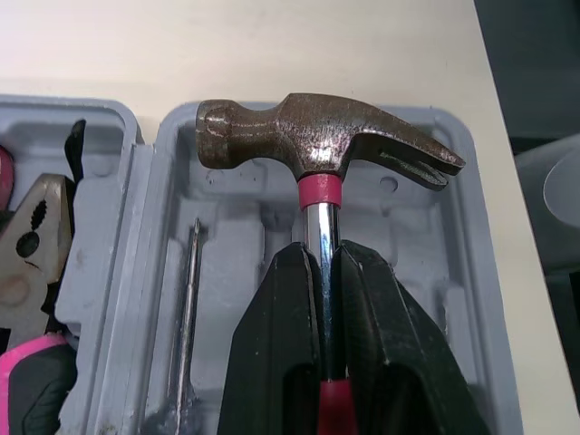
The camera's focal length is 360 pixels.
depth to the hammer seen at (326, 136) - 101 mm
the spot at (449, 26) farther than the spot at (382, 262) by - 99 mm
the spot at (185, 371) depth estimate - 112 mm
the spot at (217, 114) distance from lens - 103 mm
